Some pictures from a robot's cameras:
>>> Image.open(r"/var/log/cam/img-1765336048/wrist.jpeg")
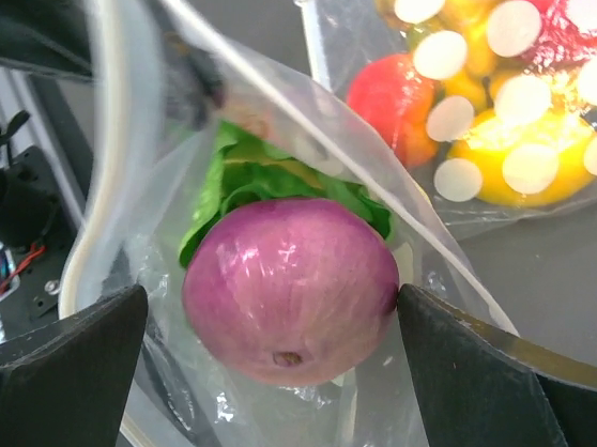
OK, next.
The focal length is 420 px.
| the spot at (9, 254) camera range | 408 mm |
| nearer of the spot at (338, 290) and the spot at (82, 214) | the spot at (338, 290) |
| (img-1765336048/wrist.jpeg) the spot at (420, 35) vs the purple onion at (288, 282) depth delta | 134 mm |
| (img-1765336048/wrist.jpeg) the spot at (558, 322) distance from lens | 267 mm |
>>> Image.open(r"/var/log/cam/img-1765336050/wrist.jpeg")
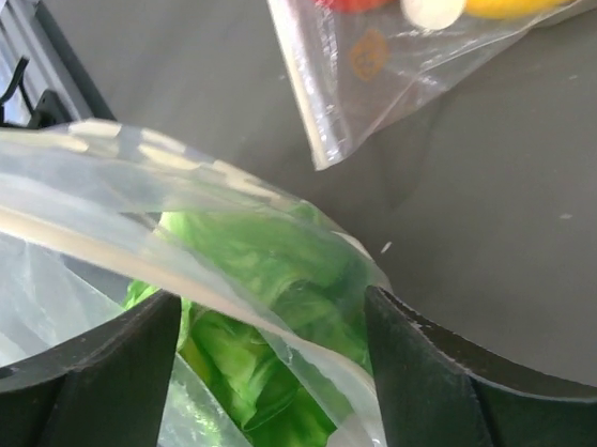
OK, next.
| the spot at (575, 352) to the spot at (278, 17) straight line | 228 mm |
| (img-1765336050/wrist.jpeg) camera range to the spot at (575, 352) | 194 mm |
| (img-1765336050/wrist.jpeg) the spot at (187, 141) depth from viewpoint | 349 mm |
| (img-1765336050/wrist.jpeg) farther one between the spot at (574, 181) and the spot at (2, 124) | the spot at (2, 124) |
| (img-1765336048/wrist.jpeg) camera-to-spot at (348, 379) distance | 286 mm |
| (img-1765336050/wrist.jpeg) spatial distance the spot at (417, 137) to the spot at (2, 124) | 363 mm |
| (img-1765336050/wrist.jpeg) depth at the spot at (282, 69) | 299 mm |
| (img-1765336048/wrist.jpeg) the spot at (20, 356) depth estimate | 80 mm |
